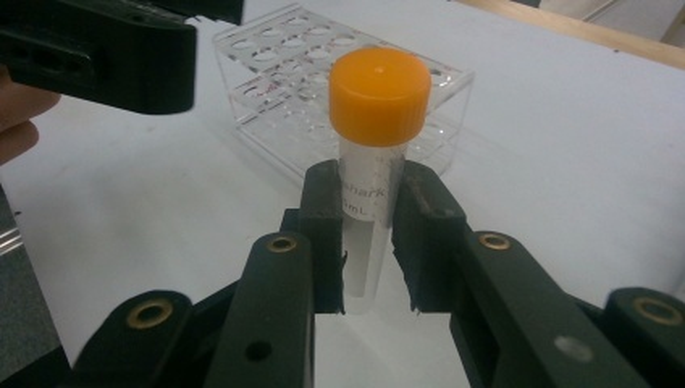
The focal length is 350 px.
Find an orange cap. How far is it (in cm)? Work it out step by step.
Location: (378, 80)
Endpoints: (330, 97), (427, 97)
Apparent span = 427 − 330 = 97 px
True span ≈ 1.7 cm
Distance from the camera = focal length × true span ÷ apparent span = 350 × 1.7 ÷ 97 = 6.1 cm
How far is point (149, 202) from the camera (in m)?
0.238
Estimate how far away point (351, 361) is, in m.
0.168
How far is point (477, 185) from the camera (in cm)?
23.9
